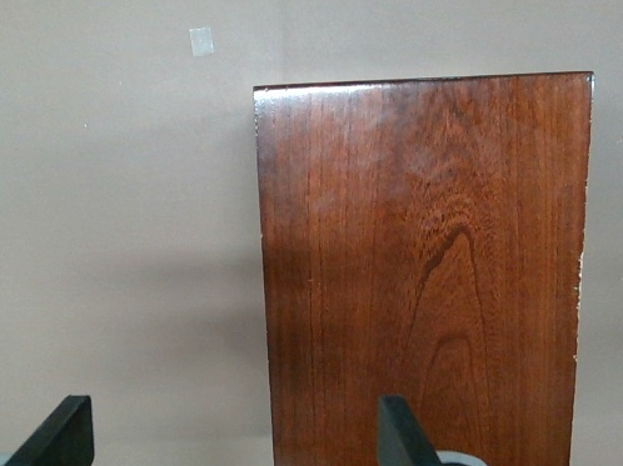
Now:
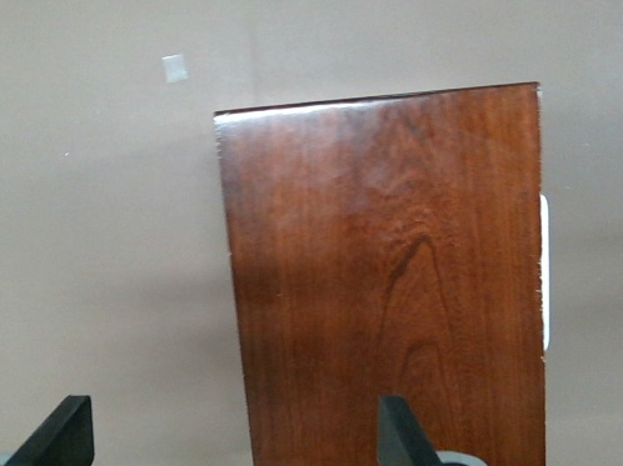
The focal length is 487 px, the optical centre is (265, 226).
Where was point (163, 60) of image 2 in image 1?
[189, 32]
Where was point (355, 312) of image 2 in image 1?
[387, 302]
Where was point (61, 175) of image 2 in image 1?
[80, 147]
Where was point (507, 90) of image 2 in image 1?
[560, 78]
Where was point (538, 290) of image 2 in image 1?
[576, 287]
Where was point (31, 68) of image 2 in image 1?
[53, 34]
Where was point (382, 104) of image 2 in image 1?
[428, 86]
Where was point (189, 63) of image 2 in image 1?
[217, 36]
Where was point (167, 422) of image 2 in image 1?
[176, 404]
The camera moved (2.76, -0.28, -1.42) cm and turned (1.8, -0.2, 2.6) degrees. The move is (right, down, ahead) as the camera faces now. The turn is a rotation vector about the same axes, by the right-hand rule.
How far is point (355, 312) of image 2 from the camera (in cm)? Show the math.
Match in image 1: (387, 302)
Lens distortion: small
Corrected for the turn = (387, 302) rotated by (-1.8, 0.2, -2.6) degrees = (393, 312)
Disparity in x = 393 − 355 = 38 px
Pixels from centre = 393 − 265 = 128 px
Depth = (focal length × move right − pixels from centre × move ahead) / disparity = (487 × 2.76 − 128 × (-1.42)) / 38 = (1344.12 − (-181.76)) / 38 = 1525.88 / 38 = 40.2 cm
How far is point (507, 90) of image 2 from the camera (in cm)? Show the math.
Match in image 1: (560, 78)
Lens distortion: small
Corrected for the turn = (560, 78) rotated by (-1.8, 0.2, -2.6) degrees = (553, 81)
Disparity in x = 553 − 507 = 46 px
Pixels from centre = 553 − 265 = 288 px
Depth = (focal length × move right − pixels from centre × move ahead) / disparity = (487 × 2.76 − 288 × (-1.42)) / 46 = (1344.12 − (-408.96)) / 46 = 1753.08 / 46 = 38.1 cm
